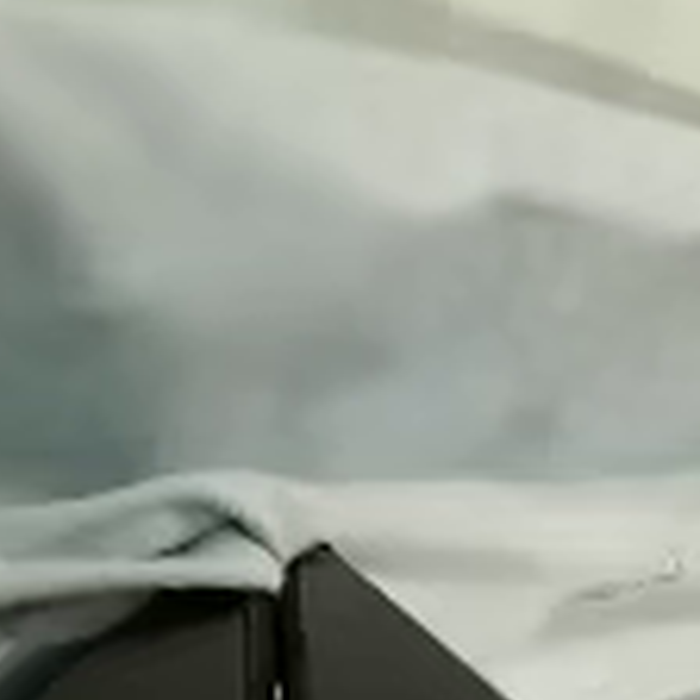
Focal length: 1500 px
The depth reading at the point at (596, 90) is 35.0 cm.
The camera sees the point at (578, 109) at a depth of 34.5 cm.
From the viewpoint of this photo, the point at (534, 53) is 32.7 cm away.
